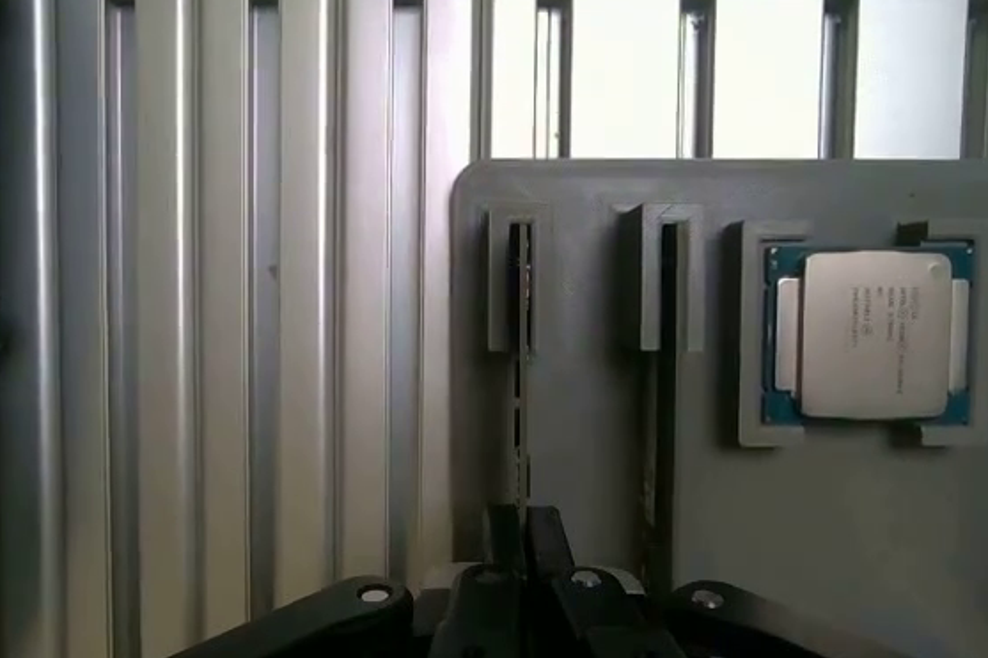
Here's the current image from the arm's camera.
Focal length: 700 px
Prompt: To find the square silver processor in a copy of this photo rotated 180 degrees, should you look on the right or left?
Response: left

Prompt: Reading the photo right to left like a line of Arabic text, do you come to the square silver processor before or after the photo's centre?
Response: before

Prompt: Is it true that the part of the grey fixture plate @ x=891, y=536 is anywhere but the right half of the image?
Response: no

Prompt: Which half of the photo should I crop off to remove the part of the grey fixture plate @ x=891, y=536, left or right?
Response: right

